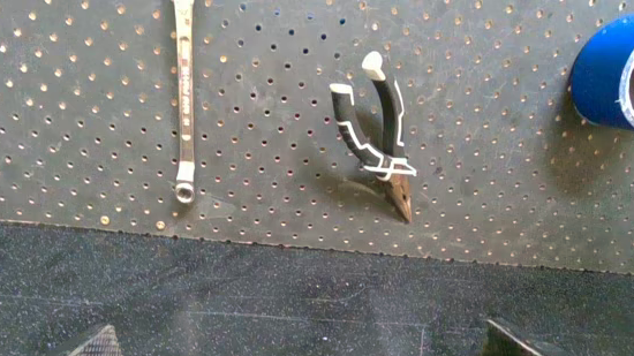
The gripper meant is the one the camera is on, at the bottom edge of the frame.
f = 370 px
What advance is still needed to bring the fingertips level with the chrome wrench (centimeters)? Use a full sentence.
Moving straight along its axis, the tool tip reaches the level of the chrome wrench after 23.6 cm.
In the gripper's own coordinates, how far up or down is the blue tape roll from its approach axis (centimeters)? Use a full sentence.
In the wrist camera image, the vertical offset of the blue tape roll from the gripper's pointing line is 5.8 cm up.
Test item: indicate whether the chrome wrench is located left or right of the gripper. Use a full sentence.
In the photo, the chrome wrench is found to the left of the gripper.
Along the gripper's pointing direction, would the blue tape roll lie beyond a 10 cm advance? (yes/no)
Yes.
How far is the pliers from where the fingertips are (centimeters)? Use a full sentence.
The pliers lie roughly 23.5 cm from the fingertips.
